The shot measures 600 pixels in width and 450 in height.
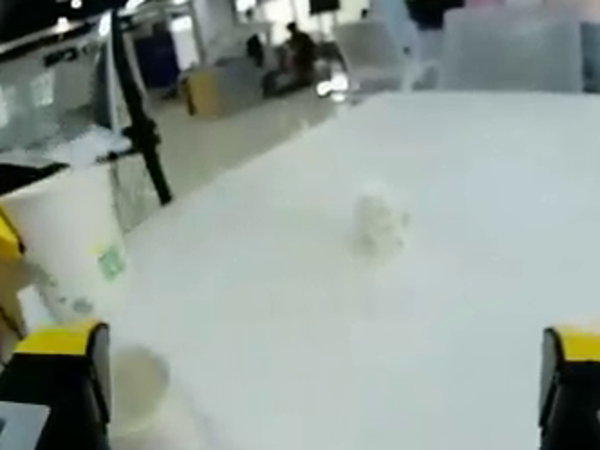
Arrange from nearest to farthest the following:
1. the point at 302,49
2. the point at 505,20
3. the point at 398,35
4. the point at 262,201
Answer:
the point at 262,201
the point at 505,20
the point at 398,35
the point at 302,49

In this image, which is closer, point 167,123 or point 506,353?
point 506,353

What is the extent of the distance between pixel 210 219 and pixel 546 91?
92.8cm

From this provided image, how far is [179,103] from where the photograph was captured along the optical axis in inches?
213.56

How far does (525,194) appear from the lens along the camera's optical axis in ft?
1.582

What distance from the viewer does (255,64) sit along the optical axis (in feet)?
16.649

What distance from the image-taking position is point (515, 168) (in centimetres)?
55.2

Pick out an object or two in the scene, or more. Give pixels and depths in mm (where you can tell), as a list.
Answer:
- cup (154, 405)
- long white table (485, 264): 387 mm

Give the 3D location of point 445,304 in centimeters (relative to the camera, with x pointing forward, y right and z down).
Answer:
(35.6, 14.1, 8.2)

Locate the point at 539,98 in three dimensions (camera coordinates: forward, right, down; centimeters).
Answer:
(84.1, 64.1, -31.7)

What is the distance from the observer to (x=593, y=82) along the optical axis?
1.630 metres

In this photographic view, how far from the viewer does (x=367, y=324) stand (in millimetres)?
361

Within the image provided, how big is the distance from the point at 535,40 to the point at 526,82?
0.125 metres

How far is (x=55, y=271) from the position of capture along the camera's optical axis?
15.7cm

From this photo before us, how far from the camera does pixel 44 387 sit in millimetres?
72

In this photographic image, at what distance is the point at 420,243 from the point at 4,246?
0.424 m

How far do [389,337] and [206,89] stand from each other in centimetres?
511.9

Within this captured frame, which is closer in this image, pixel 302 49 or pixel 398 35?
pixel 398 35
